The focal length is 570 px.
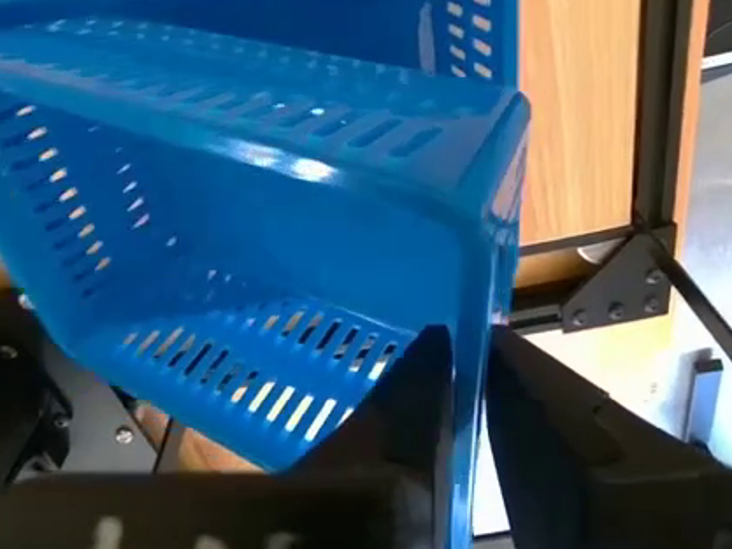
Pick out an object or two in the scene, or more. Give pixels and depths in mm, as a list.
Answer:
- blue basket (246,214): 176 mm

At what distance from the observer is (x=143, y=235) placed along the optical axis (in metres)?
0.19

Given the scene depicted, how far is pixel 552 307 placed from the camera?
11.40 inches

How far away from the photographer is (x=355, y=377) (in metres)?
0.16

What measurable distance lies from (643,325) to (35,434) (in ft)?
1.13

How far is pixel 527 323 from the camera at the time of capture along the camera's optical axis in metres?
0.30

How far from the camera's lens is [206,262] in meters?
0.20

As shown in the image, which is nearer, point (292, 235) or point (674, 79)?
point (292, 235)

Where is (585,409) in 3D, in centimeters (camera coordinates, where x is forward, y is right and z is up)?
(7.0, 2.8, -1.7)

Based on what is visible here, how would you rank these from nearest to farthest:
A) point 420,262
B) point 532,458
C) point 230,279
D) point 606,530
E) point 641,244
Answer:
point 606,530
point 532,458
point 420,262
point 230,279
point 641,244

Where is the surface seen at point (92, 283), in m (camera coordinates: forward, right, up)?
(0.183, -0.086, -0.003)

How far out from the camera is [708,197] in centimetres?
119.4

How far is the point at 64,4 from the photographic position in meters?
0.13

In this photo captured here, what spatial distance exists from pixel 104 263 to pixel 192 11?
3.33 inches

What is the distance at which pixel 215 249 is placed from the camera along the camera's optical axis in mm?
193

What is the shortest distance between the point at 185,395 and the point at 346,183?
11.7cm

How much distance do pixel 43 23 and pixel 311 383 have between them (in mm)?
112

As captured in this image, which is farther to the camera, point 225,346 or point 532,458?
point 225,346
